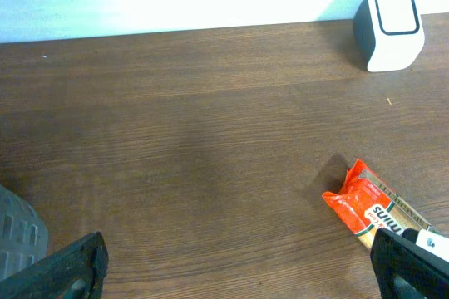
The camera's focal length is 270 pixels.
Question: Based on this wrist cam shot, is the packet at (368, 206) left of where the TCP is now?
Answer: No.

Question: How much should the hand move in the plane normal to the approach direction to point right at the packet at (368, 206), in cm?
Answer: Right: 15.8 cm, down: 13.7 cm.

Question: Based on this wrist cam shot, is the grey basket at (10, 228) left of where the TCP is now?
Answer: Yes.

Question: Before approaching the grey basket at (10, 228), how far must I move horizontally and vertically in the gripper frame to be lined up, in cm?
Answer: Left: 22.3 cm, down: 11.0 cm.

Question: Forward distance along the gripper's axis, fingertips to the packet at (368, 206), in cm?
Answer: ~19.9 cm.

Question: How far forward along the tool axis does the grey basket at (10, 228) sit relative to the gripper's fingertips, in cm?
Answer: ~12.7 cm.

